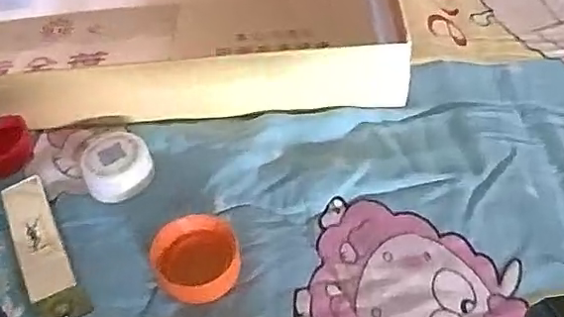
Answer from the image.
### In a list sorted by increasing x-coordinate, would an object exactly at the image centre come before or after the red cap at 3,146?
After.

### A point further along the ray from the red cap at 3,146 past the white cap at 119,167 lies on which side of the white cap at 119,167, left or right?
Right.

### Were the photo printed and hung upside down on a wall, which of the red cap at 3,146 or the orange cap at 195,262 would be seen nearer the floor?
The red cap.

